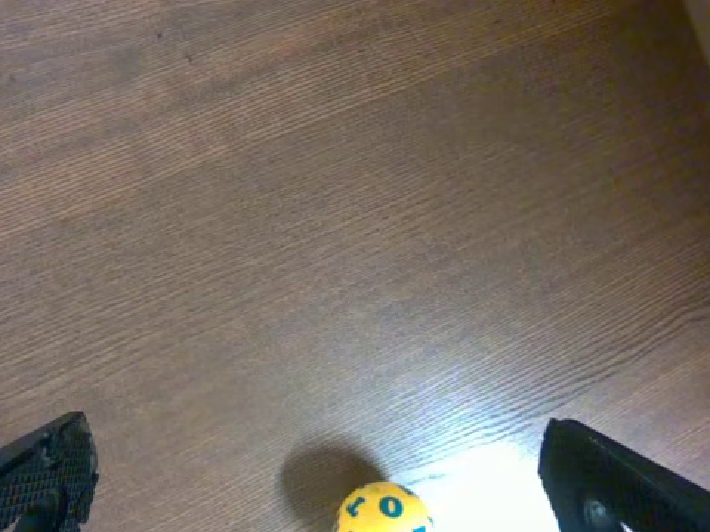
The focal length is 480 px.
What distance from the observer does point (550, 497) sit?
0.096 m

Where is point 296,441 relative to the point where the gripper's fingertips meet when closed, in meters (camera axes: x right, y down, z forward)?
(-0.034, 0.085, 0.231)

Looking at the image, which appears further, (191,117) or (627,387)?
(627,387)

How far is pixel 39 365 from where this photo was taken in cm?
28.2

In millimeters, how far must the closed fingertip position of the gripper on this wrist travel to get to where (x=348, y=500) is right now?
233

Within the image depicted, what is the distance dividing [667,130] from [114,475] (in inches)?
20.34

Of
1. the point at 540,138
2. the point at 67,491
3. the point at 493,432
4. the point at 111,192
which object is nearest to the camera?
the point at 67,491

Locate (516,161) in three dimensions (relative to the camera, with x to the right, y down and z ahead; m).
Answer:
(0.128, -0.083, 0.390)

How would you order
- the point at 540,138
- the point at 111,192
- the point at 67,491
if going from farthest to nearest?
1. the point at 540,138
2. the point at 111,192
3. the point at 67,491

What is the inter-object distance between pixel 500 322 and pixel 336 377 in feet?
0.446

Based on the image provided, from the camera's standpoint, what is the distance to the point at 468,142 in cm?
37.9

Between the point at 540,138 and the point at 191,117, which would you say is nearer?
the point at 191,117

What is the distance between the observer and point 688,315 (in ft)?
1.418

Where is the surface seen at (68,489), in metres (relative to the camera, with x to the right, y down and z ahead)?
(-0.051, 0.040, 0.082)

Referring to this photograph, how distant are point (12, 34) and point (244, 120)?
15.3cm

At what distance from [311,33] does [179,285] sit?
8.05 inches

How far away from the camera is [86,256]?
0.963 feet

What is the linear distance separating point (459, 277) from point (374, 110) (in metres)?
0.140

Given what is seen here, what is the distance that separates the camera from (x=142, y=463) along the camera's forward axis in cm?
29.7

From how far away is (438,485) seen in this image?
1.164 ft

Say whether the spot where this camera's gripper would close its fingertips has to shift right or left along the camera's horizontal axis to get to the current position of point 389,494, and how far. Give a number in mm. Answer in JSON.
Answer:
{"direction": "right", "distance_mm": 27}

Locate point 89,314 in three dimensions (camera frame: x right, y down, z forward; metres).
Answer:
(-0.168, 0.030, 0.292)

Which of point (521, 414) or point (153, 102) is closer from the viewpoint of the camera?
point (153, 102)

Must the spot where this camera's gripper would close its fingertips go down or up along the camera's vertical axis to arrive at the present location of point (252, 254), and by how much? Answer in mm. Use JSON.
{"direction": "up", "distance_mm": 42}

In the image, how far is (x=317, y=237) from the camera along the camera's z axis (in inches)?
13.33

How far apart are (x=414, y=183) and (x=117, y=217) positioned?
210 mm

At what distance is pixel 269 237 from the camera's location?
32.9 centimetres
